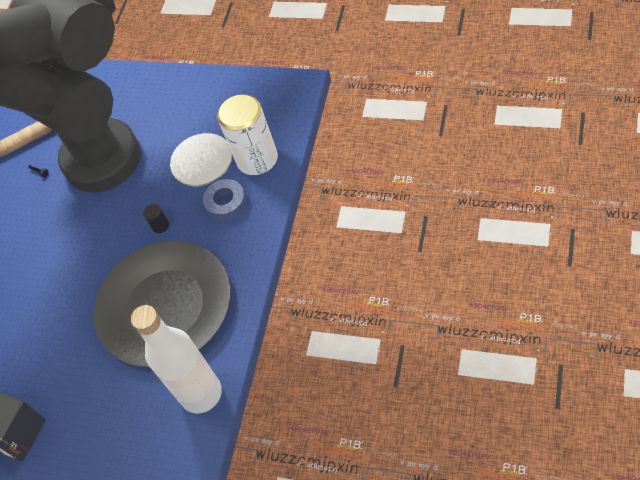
The true width of the roll of tape @ (x=221, y=191) is 0.06 m.
